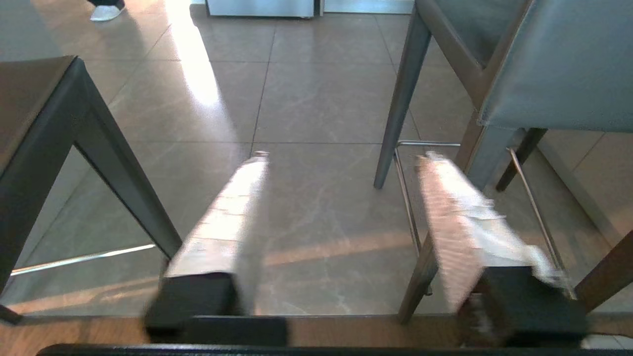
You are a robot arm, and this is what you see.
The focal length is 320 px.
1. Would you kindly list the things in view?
Gripper fingers, chairs, tiled floor, a foot.
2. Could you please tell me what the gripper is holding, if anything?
Nothing, it's empty.
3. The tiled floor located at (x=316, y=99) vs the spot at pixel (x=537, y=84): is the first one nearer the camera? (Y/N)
N
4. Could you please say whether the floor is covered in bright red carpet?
No, the floor is actually covered in greyish tiles.
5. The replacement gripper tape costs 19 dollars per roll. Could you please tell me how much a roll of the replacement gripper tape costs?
A roll of the replacement gripper tape costs 19 dollars.
